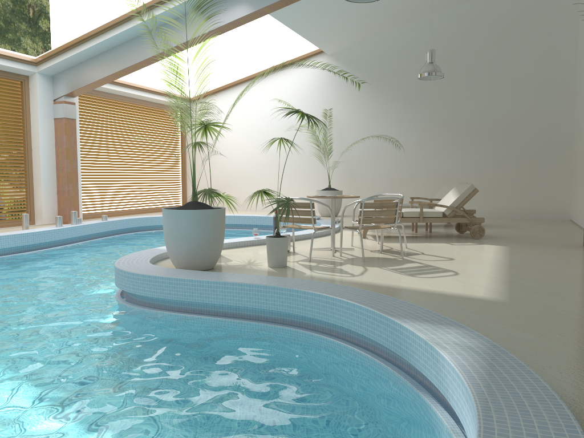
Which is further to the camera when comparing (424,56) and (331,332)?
(424,56)

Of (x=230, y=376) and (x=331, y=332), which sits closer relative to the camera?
(x=230, y=376)

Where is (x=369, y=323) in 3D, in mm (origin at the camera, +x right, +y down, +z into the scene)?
(528, 706, 3430)

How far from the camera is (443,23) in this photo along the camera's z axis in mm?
12020

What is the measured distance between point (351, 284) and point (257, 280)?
861mm

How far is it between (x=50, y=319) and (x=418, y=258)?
3.97 meters

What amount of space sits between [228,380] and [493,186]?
33.9 ft

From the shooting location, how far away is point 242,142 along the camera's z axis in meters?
14.4

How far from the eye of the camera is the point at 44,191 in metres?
10.3

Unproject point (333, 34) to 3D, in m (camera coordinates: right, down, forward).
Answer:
(0.96, -4.28, 11.75)

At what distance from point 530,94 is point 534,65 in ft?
2.14

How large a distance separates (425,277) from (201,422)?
296 centimetres

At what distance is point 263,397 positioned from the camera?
111 inches

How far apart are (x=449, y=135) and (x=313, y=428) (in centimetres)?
1080

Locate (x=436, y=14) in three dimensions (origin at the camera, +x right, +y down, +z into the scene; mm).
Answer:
(3414, -4847, 11989)

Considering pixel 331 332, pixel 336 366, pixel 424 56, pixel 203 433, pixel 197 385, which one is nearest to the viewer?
pixel 203 433

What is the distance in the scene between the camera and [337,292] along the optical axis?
391 centimetres

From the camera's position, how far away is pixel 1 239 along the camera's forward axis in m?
7.84

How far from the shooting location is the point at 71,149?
1054 cm

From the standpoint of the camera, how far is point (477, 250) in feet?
22.0

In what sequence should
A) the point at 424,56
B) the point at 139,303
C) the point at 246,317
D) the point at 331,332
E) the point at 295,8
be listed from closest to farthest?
the point at 331,332, the point at 246,317, the point at 139,303, the point at 295,8, the point at 424,56

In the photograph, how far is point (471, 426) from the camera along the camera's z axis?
6.66ft
